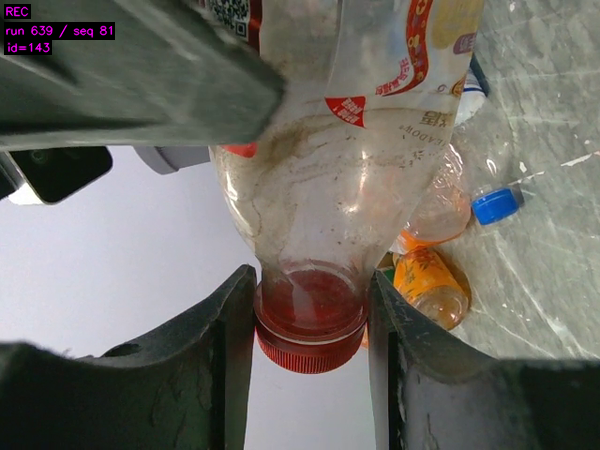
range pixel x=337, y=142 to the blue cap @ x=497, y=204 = 0.240m
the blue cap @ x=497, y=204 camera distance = 0.285m
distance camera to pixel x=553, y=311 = 0.284m
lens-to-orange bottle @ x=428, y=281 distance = 0.394m
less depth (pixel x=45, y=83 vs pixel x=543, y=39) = Pixel x=45, y=83
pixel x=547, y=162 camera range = 0.263m
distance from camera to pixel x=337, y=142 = 0.087m
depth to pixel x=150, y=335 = 0.088m
